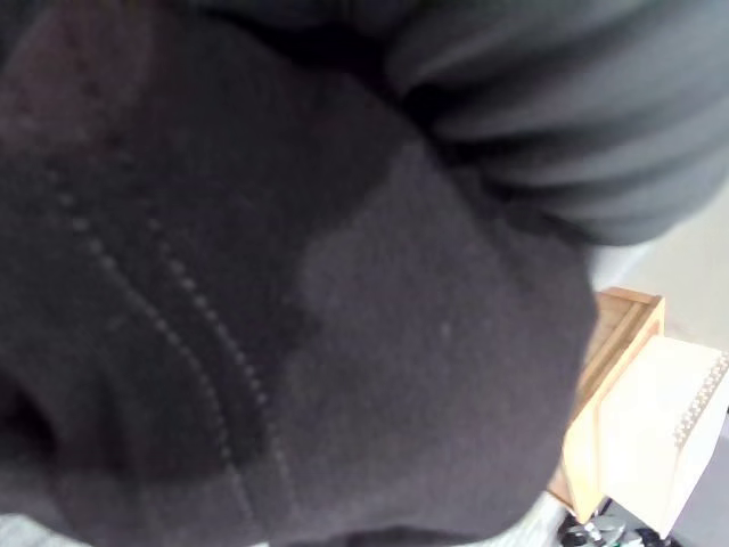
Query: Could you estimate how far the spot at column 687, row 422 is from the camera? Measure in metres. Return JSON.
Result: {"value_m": 0.515}
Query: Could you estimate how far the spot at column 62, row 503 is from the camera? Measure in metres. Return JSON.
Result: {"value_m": 0.079}
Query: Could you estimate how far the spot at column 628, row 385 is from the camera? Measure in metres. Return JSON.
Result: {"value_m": 0.595}
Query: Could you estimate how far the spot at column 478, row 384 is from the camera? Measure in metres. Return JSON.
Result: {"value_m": 0.093}
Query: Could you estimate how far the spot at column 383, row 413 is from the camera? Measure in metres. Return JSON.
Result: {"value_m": 0.081}
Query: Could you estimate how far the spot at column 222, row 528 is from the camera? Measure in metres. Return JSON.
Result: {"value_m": 0.084}
